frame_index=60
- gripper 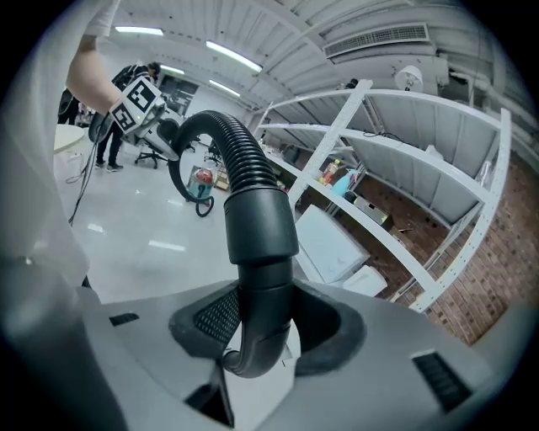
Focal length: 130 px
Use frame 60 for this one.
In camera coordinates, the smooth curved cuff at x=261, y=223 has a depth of 0.088 metres.
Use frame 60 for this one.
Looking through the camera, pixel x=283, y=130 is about 1.541 metres away.
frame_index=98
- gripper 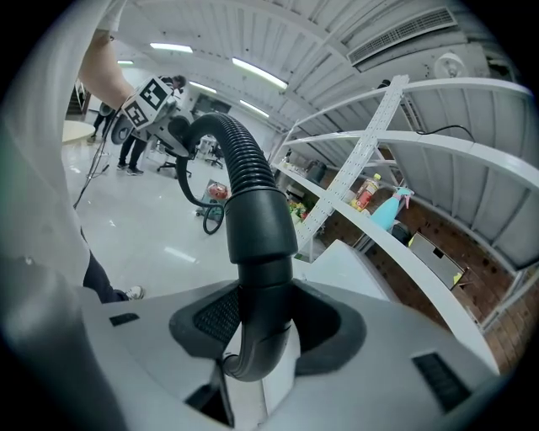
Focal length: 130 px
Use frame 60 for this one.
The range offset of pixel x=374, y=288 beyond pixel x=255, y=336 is 0.383 metres.
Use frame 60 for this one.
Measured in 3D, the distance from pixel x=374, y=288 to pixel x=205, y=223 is 1.635 metres.
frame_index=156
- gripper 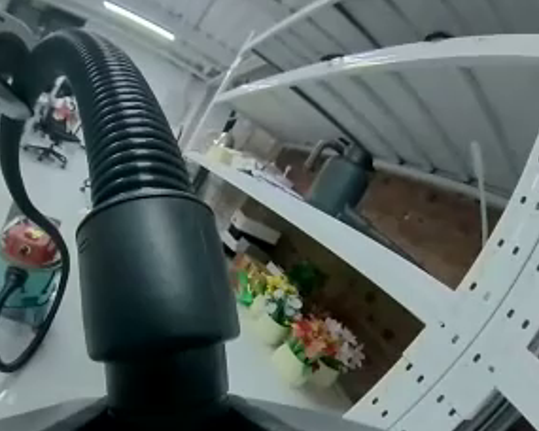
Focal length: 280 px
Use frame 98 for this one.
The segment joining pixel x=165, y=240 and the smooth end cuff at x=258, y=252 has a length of 1.301 metres.
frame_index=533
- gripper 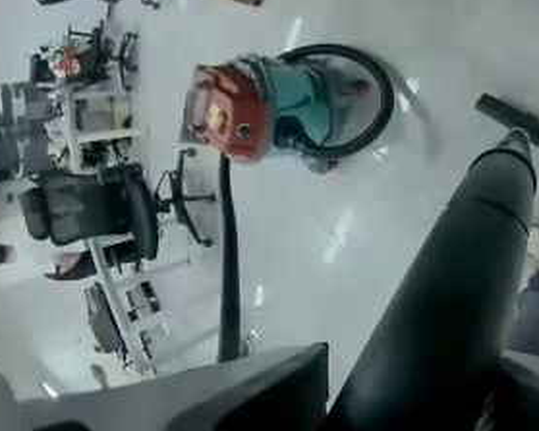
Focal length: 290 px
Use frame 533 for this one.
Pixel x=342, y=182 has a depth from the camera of 1.042 metres.
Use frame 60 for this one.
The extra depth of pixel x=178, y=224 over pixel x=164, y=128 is 0.987 metres.
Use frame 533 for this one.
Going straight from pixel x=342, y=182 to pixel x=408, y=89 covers 0.414 metres.
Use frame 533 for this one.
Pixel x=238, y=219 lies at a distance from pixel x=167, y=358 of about 1.238 metres.
